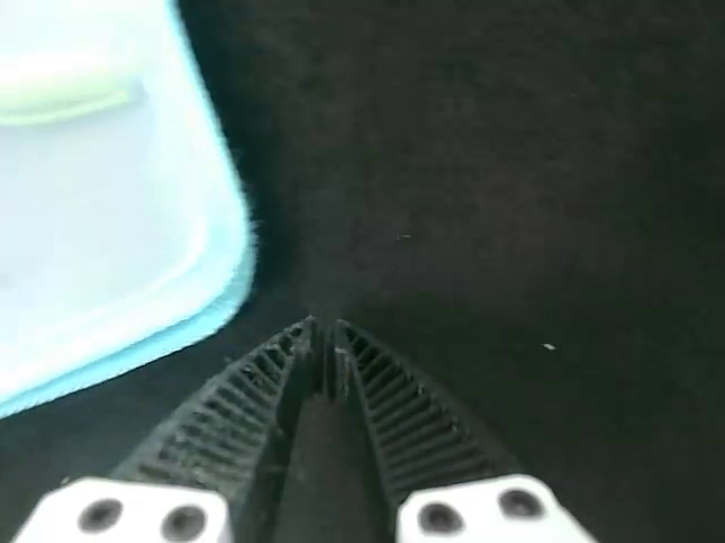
What distance is there between the surface at x=608, y=326 and the surface at x=97, y=274 (millimetres)?
Answer: 141 mm
What distance is there between the surface at x=137, y=155 and the surface at x=578, y=42 (millimetres)?
Answer: 127 mm
What distance is there between the surface at x=340, y=36 and the surface at x=53, y=278 (millimetres)?
Answer: 105 mm
